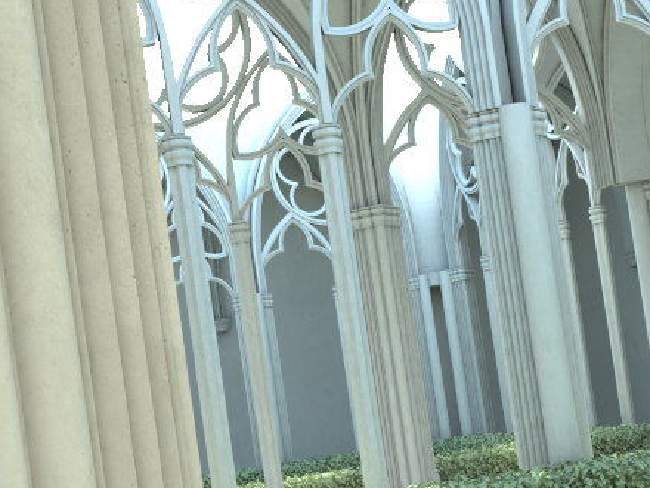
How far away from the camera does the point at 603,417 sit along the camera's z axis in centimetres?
2856

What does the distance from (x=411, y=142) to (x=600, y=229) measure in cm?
373

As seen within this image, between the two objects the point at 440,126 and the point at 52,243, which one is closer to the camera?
the point at 52,243

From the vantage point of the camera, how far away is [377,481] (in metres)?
10.9

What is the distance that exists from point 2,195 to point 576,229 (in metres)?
27.7

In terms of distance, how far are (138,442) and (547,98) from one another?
1535 cm

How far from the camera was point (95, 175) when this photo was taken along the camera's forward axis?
2201mm

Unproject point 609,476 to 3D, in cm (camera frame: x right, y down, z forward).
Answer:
(229, 187, 1033)

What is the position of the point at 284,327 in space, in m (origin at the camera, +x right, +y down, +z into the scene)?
(-0.88, 1.83, 28.63)

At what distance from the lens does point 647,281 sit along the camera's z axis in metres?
16.8

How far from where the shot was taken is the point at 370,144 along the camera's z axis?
1623 centimetres

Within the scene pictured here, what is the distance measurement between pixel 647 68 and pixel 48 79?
1564 centimetres

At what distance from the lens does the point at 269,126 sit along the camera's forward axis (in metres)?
26.5

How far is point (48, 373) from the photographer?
2032 mm

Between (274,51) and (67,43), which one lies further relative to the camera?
(274,51)

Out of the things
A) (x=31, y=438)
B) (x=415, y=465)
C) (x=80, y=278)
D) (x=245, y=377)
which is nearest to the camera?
(x=31, y=438)

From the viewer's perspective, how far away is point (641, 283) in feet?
55.4

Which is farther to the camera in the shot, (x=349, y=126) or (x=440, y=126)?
(x=440, y=126)

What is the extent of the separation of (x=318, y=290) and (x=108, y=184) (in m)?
26.7

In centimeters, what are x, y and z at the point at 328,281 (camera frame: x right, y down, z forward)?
(9, 84, 2903)

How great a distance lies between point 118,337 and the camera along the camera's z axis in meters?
2.20

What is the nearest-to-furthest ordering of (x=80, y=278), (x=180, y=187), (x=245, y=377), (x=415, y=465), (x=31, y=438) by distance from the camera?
(x=31, y=438)
(x=80, y=278)
(x=180, y=187)
(x=415, y=465)
(x=245, y=377)

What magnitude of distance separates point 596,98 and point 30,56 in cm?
1554
